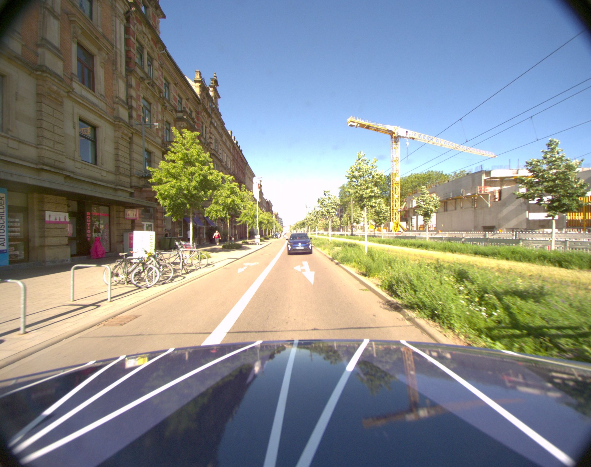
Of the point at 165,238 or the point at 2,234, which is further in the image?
the point at 165,238

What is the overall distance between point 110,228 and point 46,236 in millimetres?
3781

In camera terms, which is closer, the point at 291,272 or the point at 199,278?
the point at 199,278

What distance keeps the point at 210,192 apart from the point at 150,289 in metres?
7.32

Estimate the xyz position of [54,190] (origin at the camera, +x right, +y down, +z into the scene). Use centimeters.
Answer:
(-913, -171, 783)

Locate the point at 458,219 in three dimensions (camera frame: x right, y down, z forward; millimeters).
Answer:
(29357, -3005, 37649)

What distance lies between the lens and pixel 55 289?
242 inches

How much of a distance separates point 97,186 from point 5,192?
3774 millimetres

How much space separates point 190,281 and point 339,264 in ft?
19.9

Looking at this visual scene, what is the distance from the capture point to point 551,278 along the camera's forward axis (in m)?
7.08

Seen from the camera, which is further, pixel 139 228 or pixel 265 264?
pixel 139 228

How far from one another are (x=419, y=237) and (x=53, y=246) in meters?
29.0

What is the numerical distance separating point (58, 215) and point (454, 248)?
23.4m

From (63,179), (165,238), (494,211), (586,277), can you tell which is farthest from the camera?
(494,211)

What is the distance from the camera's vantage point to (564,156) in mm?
10727

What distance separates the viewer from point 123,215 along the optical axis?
13148 millimetres

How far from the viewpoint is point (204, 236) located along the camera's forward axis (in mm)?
26588

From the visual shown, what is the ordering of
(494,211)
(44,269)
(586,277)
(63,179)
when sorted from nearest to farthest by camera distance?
(586,277) → (44,269) → (63,179) → (494,211)

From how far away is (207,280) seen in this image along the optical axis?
26.0 ft

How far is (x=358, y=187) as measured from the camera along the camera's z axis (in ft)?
36.1

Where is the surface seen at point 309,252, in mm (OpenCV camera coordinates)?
(947, 1295, 15971)

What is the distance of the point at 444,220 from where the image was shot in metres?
41.6

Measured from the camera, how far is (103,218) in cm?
1270
